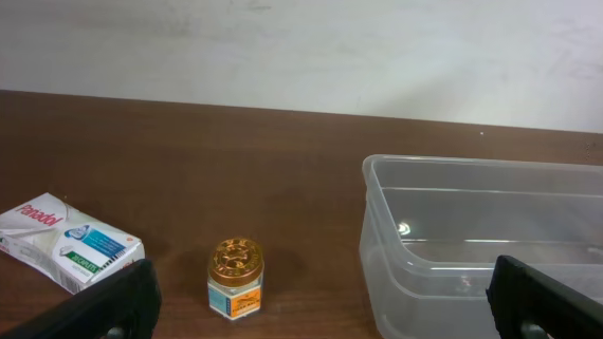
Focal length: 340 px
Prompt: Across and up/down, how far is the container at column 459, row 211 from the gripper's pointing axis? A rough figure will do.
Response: Right by 13 cm; down by 13 cm

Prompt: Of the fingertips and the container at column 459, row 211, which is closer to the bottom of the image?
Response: The fingertips

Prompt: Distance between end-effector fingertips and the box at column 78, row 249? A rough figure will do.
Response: 25 cm

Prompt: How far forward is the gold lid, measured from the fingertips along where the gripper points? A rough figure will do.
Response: 11 cm

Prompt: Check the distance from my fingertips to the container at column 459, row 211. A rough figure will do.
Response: 29 cm

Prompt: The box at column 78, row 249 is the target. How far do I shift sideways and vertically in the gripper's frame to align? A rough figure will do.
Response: Left by 19 cm; down by 11 cm

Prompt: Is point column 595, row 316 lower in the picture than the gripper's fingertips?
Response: Yes

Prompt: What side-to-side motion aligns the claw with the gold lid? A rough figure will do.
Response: Left by 7 cm

